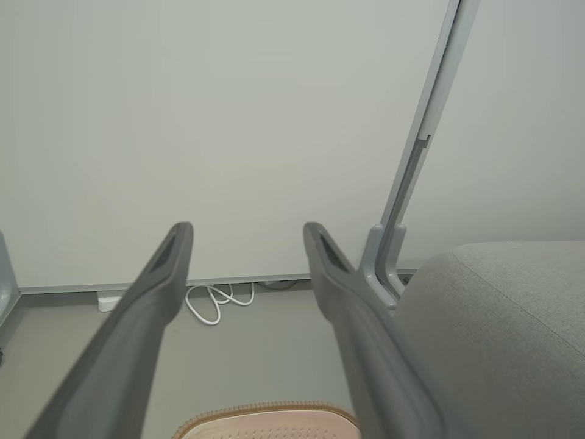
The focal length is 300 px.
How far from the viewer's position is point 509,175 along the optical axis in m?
0.96

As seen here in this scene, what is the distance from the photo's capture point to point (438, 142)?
824 mm

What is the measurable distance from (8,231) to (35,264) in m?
0.10

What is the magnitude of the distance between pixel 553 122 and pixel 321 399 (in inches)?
39.25

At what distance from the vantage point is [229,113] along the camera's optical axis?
615 millimetres

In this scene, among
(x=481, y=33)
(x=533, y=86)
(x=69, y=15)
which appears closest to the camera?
(x=69, y=15)

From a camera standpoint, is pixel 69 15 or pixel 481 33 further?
pixel 481 33

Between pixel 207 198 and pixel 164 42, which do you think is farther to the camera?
pixel 207 198

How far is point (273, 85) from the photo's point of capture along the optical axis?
618mm

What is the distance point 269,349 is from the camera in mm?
727

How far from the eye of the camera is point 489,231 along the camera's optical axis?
1.06 metres

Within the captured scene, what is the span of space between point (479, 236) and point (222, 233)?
85.1 centimetres

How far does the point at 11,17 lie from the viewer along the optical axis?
42.0 cm

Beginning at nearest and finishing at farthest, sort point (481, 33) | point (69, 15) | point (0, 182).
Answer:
point (69, 15), point (0, 182), point (481, 33)

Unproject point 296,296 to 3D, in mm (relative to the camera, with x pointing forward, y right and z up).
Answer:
(915, 11, -231)

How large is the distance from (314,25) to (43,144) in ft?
1.94

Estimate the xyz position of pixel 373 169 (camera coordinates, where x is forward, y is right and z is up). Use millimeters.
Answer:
(797, 208, 132)

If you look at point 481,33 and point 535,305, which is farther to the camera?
point 481,33

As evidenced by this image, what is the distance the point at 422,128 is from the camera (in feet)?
2.62

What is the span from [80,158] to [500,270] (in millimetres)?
810

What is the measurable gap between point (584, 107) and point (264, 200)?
3.244 ft

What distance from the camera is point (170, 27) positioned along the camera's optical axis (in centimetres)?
51.0

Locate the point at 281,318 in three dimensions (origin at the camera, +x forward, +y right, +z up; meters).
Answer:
(0.826, -0.031, -0.271)
